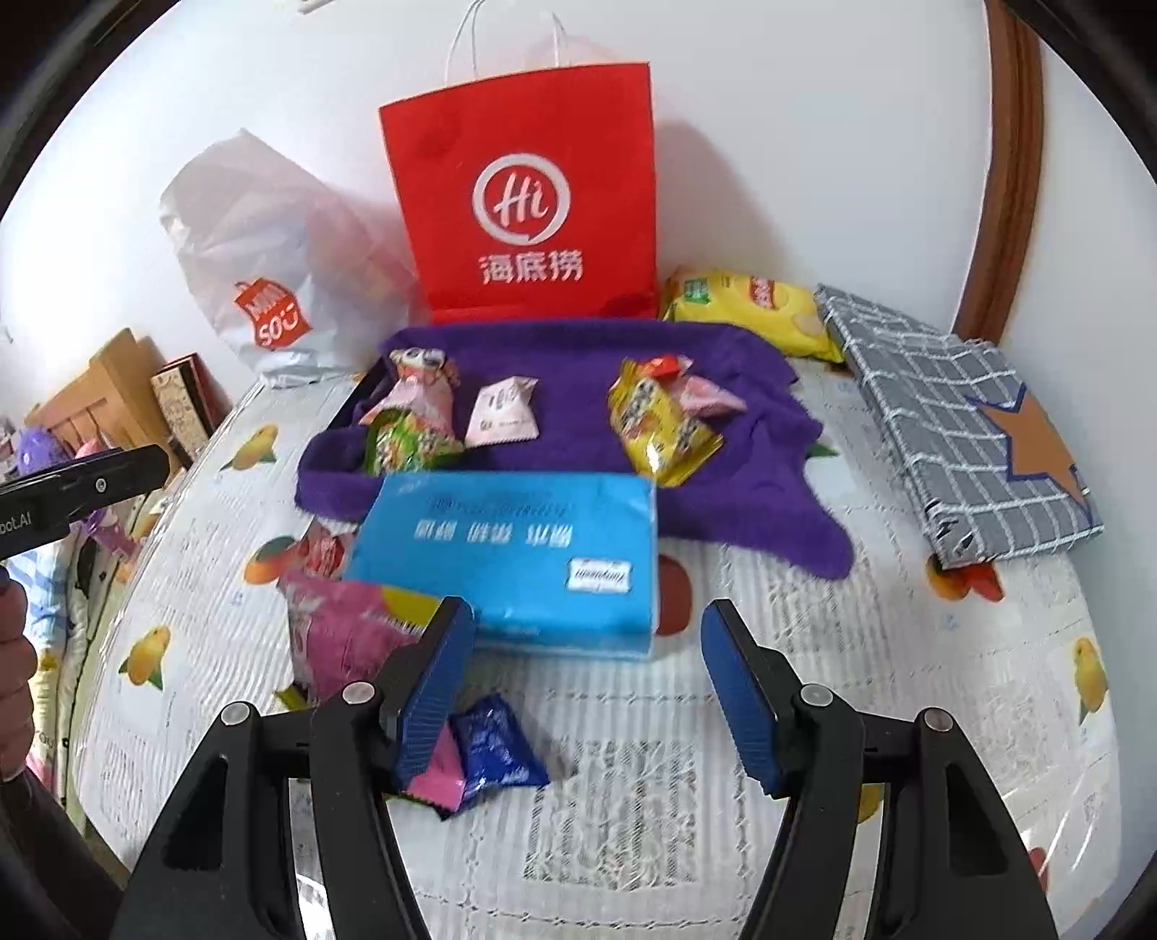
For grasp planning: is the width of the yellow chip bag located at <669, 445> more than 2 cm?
yes

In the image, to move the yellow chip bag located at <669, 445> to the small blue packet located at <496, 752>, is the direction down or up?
down

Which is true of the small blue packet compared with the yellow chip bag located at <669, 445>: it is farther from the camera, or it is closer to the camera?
closer

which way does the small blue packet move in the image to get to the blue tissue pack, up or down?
up

